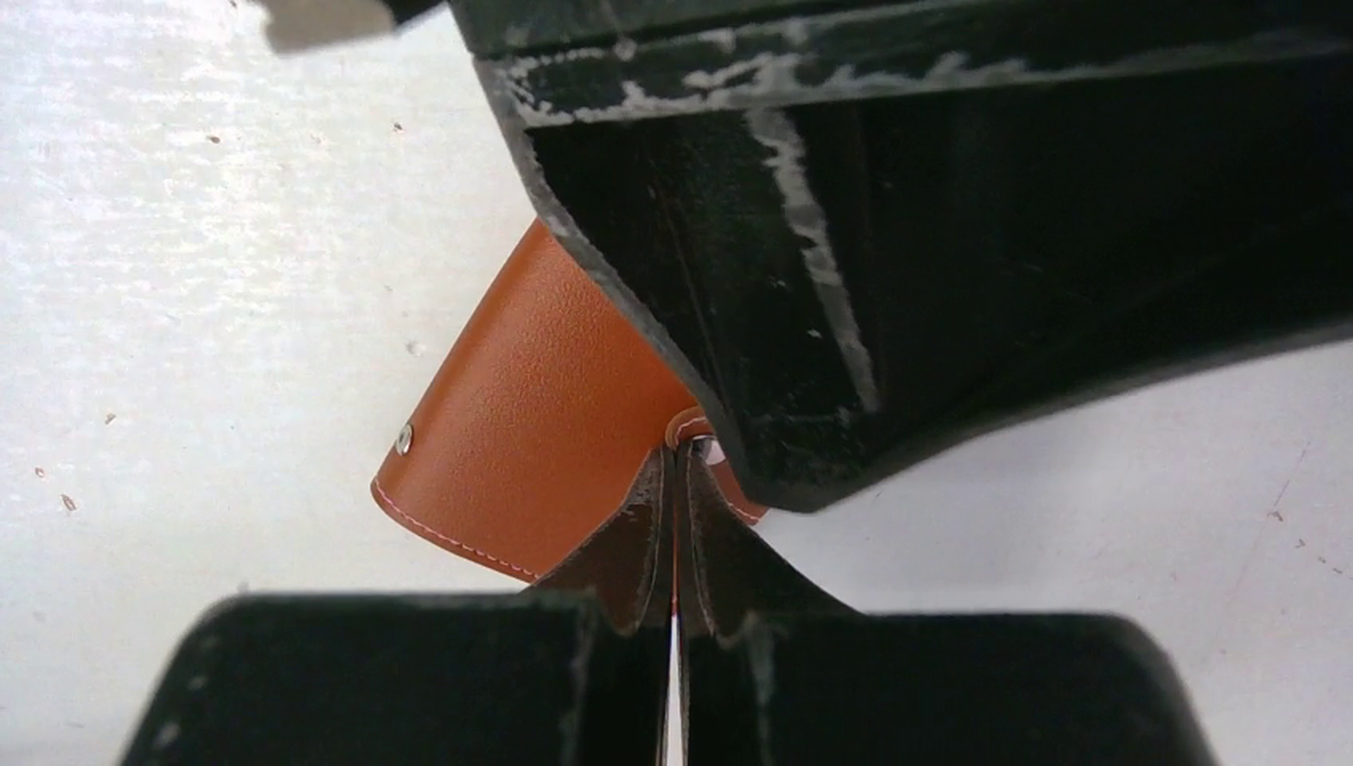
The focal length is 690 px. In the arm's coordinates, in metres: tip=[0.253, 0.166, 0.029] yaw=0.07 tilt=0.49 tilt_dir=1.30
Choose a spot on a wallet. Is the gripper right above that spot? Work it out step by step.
Wallet: pixel (551, 406)
Going straight down, the gripper lands at: (660, 416)
Gap right in the image ≈ -0.025 m
Gap up in the image ≈ 0.011 m
Image right, in the arm's axes = (cos(yaw), sin(yaw)) = (cos(0.07), sin(0.07)) = (0.998, 0.070)
Image up, in the arm's axes = (-sin(yaw), cos(yaw)) = (-0.070, 0.998)
Move = gap right × image right + gap up × image up = -0.025 × (0.998, 0.070) + 0.011 × (-0.070, 0.998) = (-0.026, 0.009) m
New position = tip + move = (0.253, 0.166) + (-0.026, 0.009) = (0.227, 0.175) m
Length of the move = √((-0.026)² + 0.009²) = 0.028 m
Lined up (within 0.02 m)? 0.028 ≥ 0.02, so no
